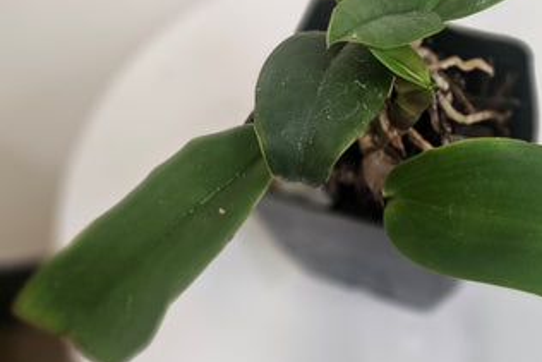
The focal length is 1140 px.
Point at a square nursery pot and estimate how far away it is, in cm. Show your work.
Position in the image: (357, 220)
Endpoints: (316, 271), (508, 38)
Span in pixels = sqrt((508 - 316)^2 + (271 - 38)^2) = 302 px
Actual span ≈ 10.5 cm
Depth = focal length * actual span / span in pixels = 1140 * 10.5 / 302 = 39.6 cm
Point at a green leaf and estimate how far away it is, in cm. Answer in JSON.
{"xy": [535, 235], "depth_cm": 29.3}
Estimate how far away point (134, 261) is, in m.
0.30
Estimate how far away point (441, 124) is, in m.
0.37
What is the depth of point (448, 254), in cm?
30.3
